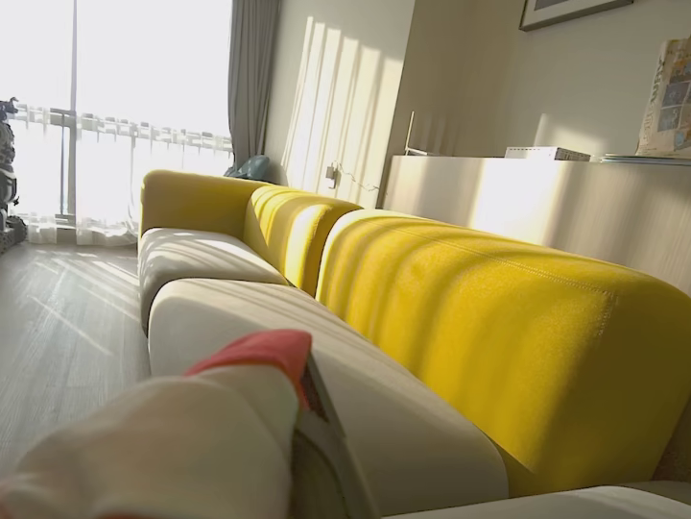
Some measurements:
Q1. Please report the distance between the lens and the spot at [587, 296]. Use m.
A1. 0.837 meters

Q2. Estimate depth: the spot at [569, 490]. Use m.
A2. 0.792 meters

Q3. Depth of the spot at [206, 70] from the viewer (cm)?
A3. 366.2 centimeters

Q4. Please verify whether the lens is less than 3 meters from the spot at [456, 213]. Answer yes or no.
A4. Yes

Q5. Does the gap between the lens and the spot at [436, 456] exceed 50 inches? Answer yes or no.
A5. No

